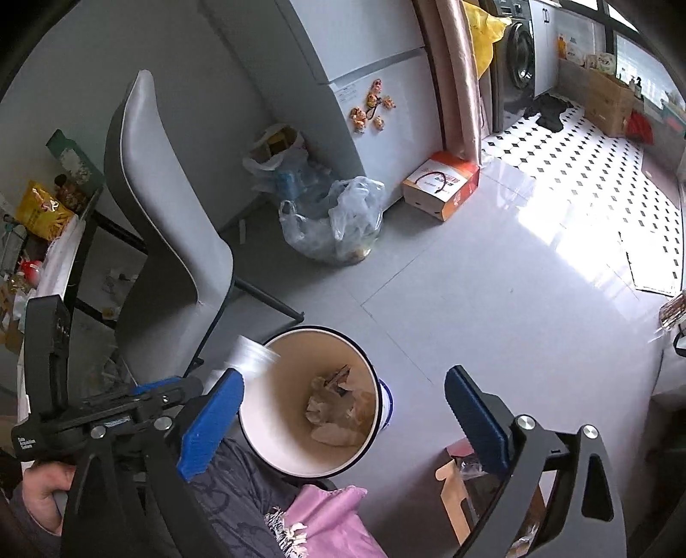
(1) Okay, the point at column 176, row 428 versus the point at column 252, row 468: which one's closer to the camera?
Solution: The point at column 176, row 428.
(2) Please estimate how far the point at column 176, row 428 lies from the point at column 163, row 283.
Solution: 26.2 in.
(3) Estimate the camera's range to the point at column 554, row 363.
Solution: 22.4 in.
(4) Tell me if the point at column 347, row 268 is beyond 60 in from the camera.
Solution: No.
(5) Compare the point at column 212, row 189 with the point at column 163, row 283: which one is closer to the camera?
Solution: The point at column 163, row 283.
(6) How far does the camera sit from the point at column 494, row 118?
Solution: 38.1 in.
(7) What is the true 3D distance from the point at column 554, row 363 to the point at column 212, row 189?
Solution: 59.4 in.
